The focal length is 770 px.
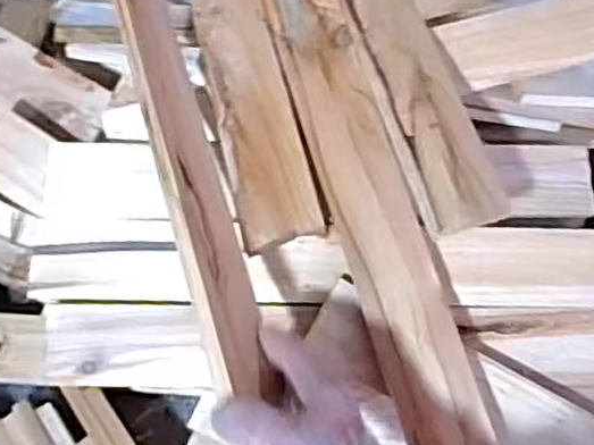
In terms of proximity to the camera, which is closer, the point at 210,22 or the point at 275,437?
the point at 275,437

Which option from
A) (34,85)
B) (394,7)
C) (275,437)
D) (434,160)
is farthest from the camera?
(34,85)

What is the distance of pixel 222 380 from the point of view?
525 millimetres

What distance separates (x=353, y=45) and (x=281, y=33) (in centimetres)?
6.8

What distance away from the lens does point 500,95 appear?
2.332ft

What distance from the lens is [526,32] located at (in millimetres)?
700

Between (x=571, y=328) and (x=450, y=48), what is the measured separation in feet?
0.90

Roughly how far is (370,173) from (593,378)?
26.3 centimetres

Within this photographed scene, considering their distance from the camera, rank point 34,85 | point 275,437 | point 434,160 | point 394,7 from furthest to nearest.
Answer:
point 34,85 > point 394,7 > point 434,160 > point 275,437

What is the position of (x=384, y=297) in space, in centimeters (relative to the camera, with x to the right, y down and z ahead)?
(7.2, 6.2, 63.5)

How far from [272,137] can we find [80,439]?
0.33 meters

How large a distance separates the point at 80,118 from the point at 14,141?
75 mm

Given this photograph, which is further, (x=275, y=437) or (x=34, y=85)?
(x=34, y=85)

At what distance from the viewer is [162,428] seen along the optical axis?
79.3 centimetres

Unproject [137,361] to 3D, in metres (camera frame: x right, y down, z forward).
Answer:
(-0.133, 0.117, 0.673)

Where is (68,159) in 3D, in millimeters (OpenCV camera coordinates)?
(-196, -55, 679)

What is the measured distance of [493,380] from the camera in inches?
25.17

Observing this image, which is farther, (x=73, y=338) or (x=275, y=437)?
(x=73, y=338)

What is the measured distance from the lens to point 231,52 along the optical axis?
0.69 meters

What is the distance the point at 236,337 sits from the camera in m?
0.55

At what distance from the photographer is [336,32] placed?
684 mm

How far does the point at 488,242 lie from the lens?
66.2cm

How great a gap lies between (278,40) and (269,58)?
0.77 inches
